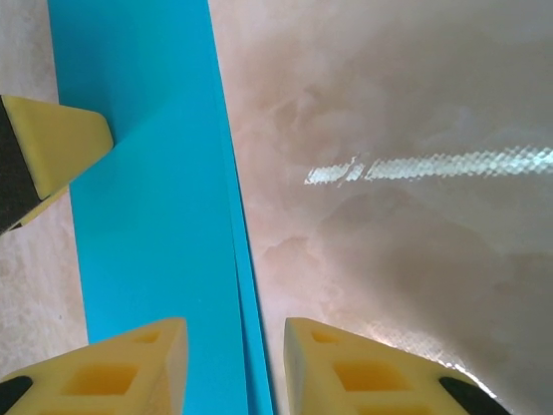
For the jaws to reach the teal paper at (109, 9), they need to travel 6 centimetres left, 7 centimetres up and 12 centimetres forward.
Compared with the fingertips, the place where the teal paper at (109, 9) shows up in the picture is higher.
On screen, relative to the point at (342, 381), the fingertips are higher.
